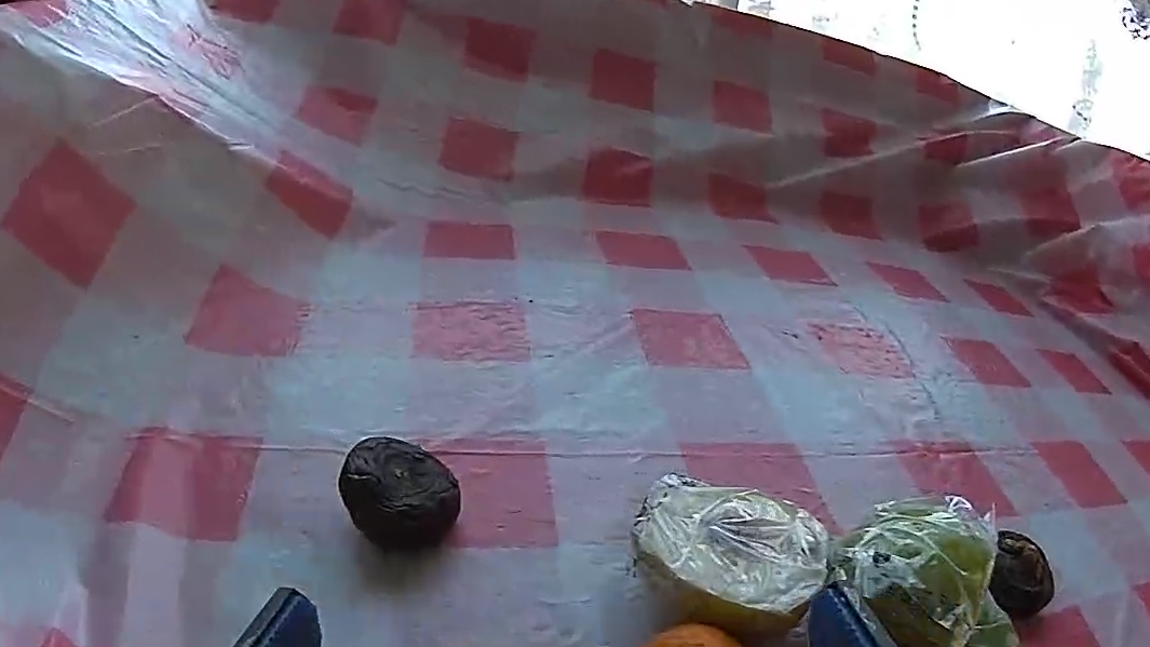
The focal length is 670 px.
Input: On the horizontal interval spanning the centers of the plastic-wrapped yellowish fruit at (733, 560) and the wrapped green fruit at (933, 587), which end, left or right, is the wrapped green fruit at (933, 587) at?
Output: Right.
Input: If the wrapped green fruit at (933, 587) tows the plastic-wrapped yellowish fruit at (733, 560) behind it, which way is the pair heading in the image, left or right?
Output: Right.
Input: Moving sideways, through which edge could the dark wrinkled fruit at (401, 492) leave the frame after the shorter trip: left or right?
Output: Left.
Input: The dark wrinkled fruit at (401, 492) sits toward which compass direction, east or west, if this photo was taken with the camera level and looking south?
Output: East.
